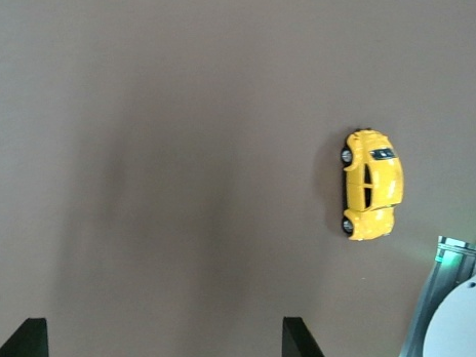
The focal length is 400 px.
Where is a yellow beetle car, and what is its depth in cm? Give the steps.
Location: (373, 191)
Edge pixels: (371, 129), (372, 238)
Size in pixels = √((372 − 371)² + (238 − 129)²) = 109 px
Actual size ≈ 10.2 cm
Distance from the camera = focal length × actual size / size in pixels = 400 × 10.2 / 109 = 37.4 cm
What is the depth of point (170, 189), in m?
0.33
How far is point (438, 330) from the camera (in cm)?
42.7
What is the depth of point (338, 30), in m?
0.36
